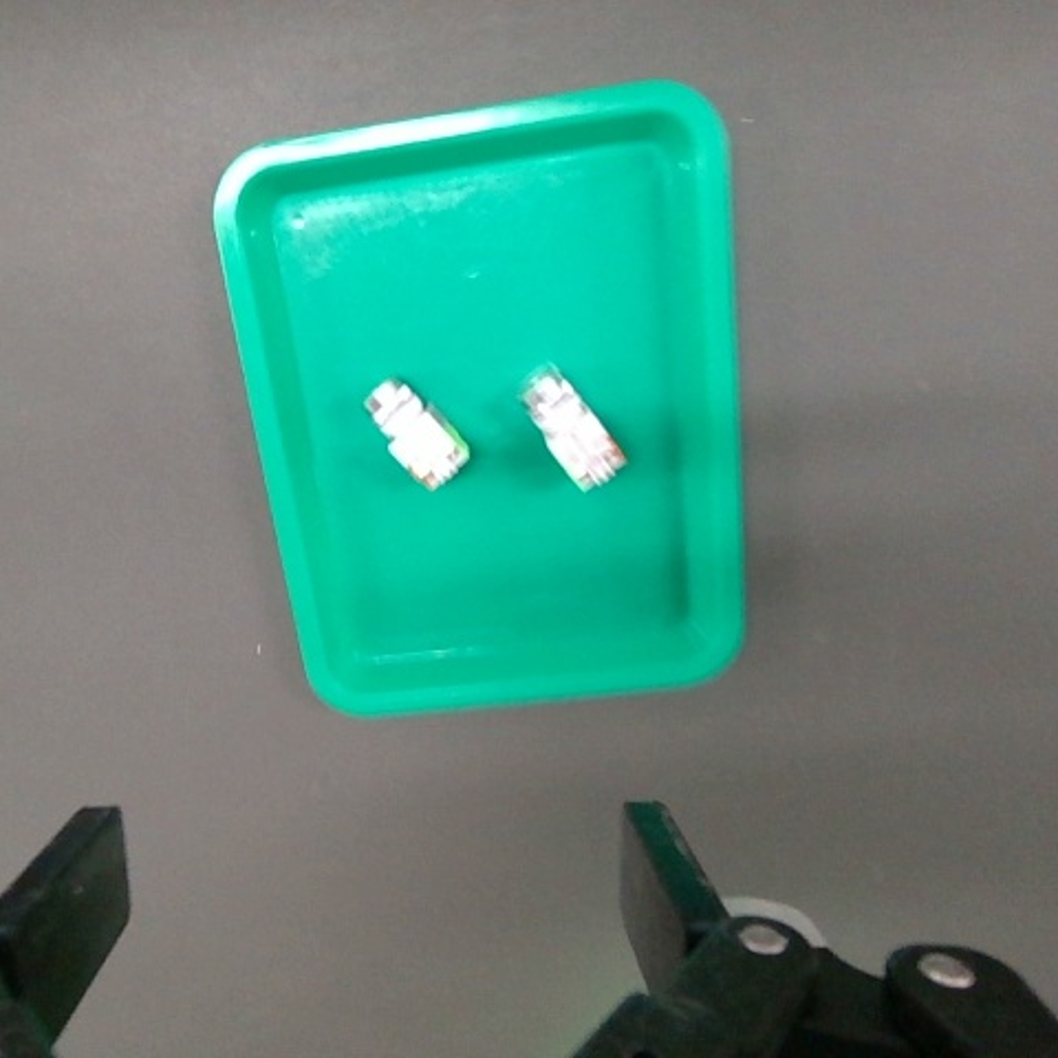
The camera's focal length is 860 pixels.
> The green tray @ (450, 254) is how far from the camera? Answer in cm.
47.1
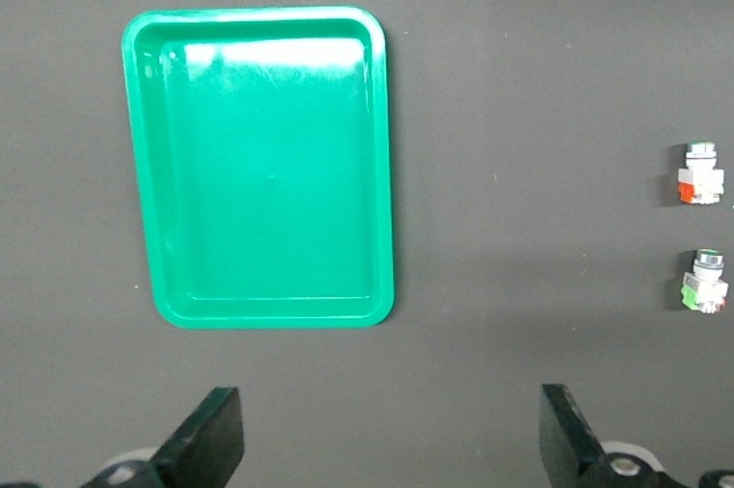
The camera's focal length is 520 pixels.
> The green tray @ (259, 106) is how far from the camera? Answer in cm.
54.3
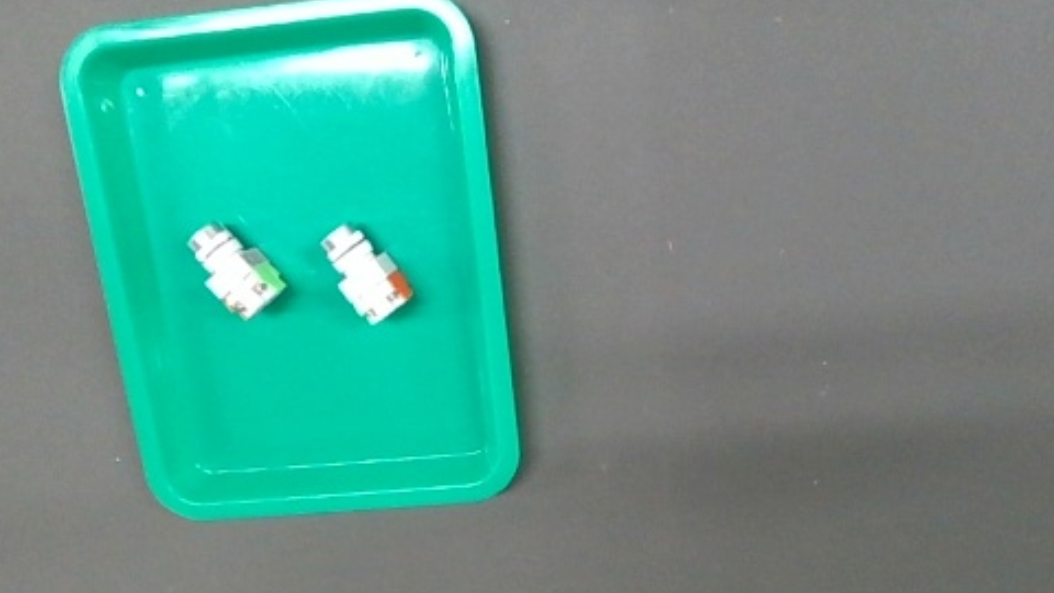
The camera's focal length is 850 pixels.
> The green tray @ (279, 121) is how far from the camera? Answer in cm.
55.5
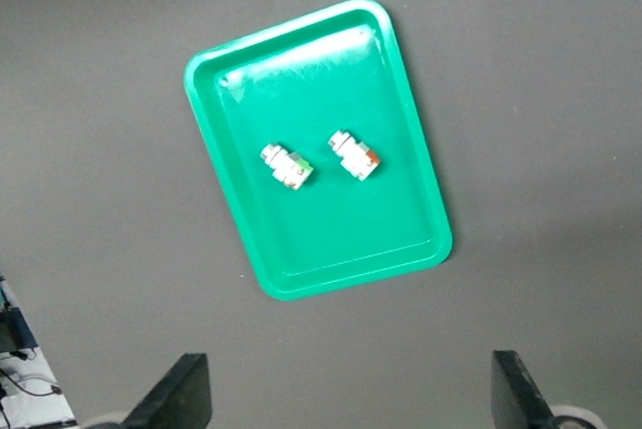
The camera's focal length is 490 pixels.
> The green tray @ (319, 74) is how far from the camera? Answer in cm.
59.6
